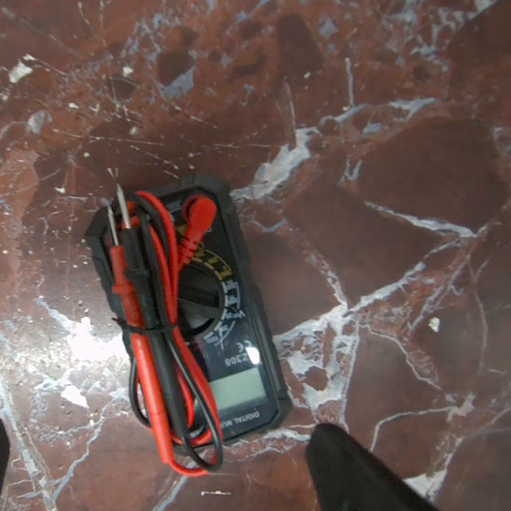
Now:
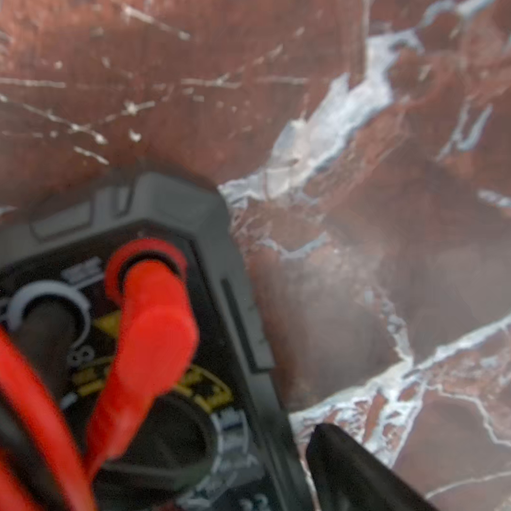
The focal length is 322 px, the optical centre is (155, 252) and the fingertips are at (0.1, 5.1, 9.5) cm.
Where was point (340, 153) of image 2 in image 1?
[288, 178]
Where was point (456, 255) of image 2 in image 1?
[360, 237]
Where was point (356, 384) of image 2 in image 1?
[313, 318]
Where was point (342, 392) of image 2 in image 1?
[305, 323]
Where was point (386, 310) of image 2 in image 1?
[325, 268]
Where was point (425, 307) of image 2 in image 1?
[348, 268]
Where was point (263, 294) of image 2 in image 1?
[252, 252]
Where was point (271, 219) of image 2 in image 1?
[255, 209]
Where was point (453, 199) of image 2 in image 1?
[351, 205]
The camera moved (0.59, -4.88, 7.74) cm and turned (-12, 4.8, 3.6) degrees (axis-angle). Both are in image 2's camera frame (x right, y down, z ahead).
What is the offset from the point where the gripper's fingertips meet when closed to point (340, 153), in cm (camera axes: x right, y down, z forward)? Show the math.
Same point in image 1: (288, 178)
Lens distortion: small
With the camera's turn undone = (288, 178) rotated by (12, -4.8, -3.6) degrees = (259, 98)
Shift in x = 259 - 340 = -81 px
Pixels from centre = 259 - 155 = 104 px
Depth = (focal length × move right - pixels from centre × move ahead) / shift = (322 × 0.59 - 104 × 7.74) / (-81) = (189.98 - 804.96) / (-81) = -614.98 / (-81) = 7.6 cm
Right of the camera = (x - centre x) × depth / focal length = (340 - 155) × 7.6 / 322 = 4.4 cm
Down from the camera = (y - centre y) × depth / focal length = (153 - 252) × 7.6 / 322 = -2.3 cm
Offset = (right, down, depth) - fingertips = (4.4, -2.3, 7.6) - (0.1, 5.1, 9.5) = (4.3, -7.4, -1.9) cm
Between the fingers? no
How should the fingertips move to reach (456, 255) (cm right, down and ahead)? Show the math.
Same point in image 1: (360, 237)
Lens distortion: small
With the camera's turn undone = (360, 237) rotated by (12, -4.8, -3.6) degrees = (327, 158)
Shift in x = 327 - 456 = -129 px
Pixels from centre = 327 - 155 = 172 px
Depth = (focal length × move right - pixels from centre × move ahead) / shift = (322 × 0.59 - 172 × 7.74) / (-129) = (189.98 - 1331.28) / (-129) = -1141.3 / (-129) = 8.8 cm
Right of the camera = (x - centre x) × depth / focal length = (456 - 155) × 8.8 / 322 = 8.2 cm
Down from the camera = (y - centre y) × depth / focal length = (255 - 252) × 8.8 / 322 = 0.1 cm
Offset = (right, down, depth) - fingertips = (8.2, 0.1, 8.8) - (0.1, 5.1, 9.5) = (8.1, -5.0, -0.7) cm
Between the fingers? no
